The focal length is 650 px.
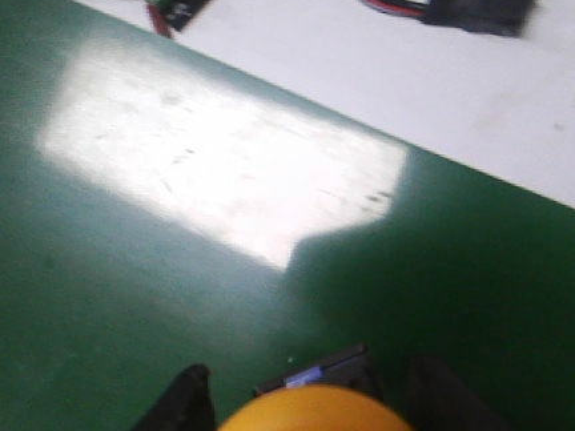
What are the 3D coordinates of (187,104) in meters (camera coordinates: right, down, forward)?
(-0.030, -0.033, 0.195)

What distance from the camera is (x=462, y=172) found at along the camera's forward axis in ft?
0.606

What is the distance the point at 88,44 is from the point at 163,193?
50 mm

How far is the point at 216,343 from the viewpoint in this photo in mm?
190

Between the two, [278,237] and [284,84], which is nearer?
[278,237]

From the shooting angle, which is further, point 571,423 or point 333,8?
point 333,8

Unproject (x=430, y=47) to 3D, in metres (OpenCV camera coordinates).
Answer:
(0.056, -0.066, 0.260)

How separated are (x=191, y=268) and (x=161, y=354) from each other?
0.027 m

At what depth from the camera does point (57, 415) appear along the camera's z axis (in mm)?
193

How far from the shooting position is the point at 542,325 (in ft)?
0.593

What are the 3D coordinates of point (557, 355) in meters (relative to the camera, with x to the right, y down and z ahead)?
(0.075, 0.039, 0.180)

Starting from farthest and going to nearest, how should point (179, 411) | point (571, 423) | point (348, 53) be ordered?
point (348, 53)
point (571, 423)
point (179, 411)

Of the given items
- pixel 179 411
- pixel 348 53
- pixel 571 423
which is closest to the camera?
pixel 179 411

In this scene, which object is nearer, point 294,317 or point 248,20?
point 294,317

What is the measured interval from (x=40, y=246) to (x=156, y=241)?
0.114ft

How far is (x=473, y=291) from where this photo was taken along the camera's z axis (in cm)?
18.3

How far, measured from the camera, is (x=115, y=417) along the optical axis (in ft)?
0.628

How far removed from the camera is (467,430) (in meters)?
0.085

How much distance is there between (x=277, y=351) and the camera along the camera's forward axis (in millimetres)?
188

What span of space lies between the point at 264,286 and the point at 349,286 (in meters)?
0.025

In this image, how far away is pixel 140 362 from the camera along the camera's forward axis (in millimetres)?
192

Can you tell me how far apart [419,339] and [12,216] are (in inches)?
4.92

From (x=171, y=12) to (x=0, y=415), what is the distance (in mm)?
161
